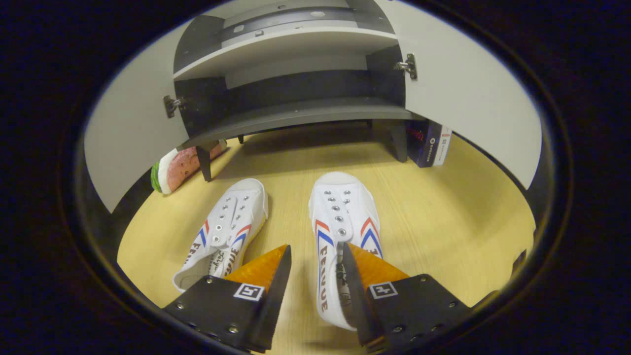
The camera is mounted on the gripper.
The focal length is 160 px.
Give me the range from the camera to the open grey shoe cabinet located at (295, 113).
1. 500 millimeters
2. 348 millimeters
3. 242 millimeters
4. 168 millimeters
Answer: 3
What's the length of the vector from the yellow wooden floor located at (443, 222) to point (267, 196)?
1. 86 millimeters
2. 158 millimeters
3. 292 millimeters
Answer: 3
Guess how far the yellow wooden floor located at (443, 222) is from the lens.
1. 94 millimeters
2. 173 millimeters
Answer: 2
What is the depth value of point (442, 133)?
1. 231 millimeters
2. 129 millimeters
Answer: 1
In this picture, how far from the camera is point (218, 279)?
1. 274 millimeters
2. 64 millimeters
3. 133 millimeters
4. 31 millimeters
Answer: 2
